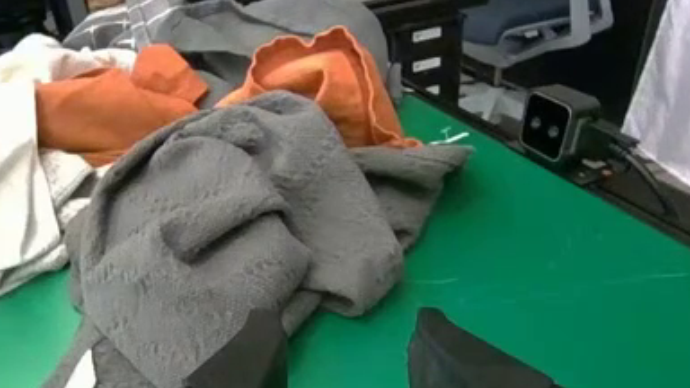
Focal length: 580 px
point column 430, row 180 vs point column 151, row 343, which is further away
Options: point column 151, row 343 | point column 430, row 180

point column 430, row 180

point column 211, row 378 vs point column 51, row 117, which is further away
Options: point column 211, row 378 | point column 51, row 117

point column 51, row 117

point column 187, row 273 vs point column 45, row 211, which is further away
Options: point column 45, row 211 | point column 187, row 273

point column 45, row 211

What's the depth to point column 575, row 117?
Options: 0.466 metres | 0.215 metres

0.466 metres

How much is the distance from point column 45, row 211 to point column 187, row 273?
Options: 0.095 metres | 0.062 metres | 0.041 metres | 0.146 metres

0.146 metres

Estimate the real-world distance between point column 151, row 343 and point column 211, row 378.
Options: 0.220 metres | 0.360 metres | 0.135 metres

0.220 metres

